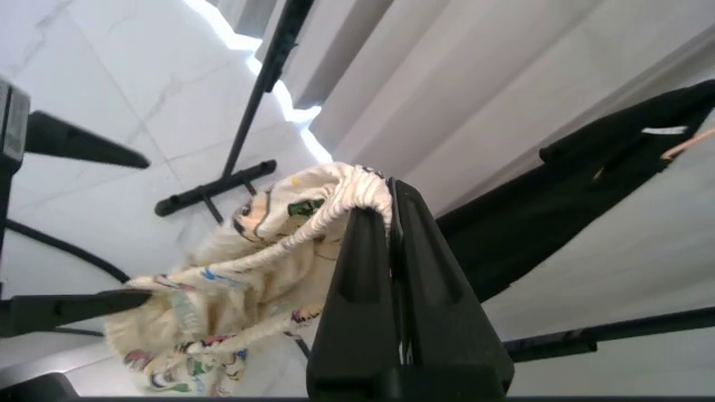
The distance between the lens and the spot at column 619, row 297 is eighty centimetres.
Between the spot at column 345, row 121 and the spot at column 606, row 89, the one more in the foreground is the spot at column 606, row 89.
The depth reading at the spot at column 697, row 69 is fifty-nine centimetres.
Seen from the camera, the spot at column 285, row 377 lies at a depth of ninety-eight centimetres.
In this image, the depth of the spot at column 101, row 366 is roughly sixty-one centimetres.
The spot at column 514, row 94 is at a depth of seventy-nine centimetres.
